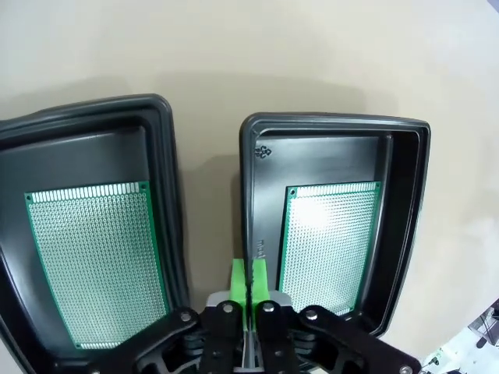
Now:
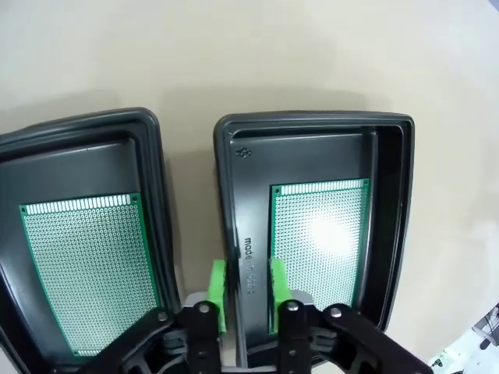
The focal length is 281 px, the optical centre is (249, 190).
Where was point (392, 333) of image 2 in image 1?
[392, 327]
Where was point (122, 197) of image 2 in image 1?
[131, 185]
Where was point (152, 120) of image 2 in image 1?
[165, 106]
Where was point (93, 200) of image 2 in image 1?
[101, 188]
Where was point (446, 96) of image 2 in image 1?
[448, 94]
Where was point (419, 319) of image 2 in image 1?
[419, 314]
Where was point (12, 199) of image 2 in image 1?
[16, 187]
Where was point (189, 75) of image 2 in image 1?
[200, 65]
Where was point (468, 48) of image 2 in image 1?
[470, 48]
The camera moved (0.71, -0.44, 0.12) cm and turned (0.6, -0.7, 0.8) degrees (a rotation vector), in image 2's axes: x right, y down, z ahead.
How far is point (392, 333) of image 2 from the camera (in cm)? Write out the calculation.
Same point in image 1: (392, 327)
Lens distortion: too large to triangulate
Depth ≈ 27.2 cm
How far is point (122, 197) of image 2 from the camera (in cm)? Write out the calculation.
Same point in image 1: (131, 185)
Lens distortion: too large to triangulate
Depth ≈ 14.8 cm
